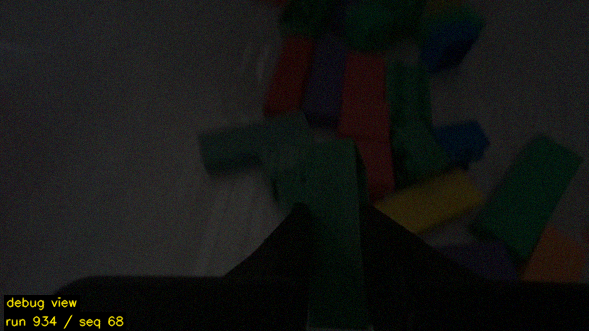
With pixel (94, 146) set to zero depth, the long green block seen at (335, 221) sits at -0.107 m.
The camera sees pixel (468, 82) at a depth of 0.245 m.
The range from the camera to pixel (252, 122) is 0.216 m.
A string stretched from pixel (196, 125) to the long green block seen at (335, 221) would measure 0.154 m.
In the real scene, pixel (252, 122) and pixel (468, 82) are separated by 0.182 m, point to point.
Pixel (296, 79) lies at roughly 0.217 m from the camera.
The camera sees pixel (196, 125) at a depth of 0.213 m.
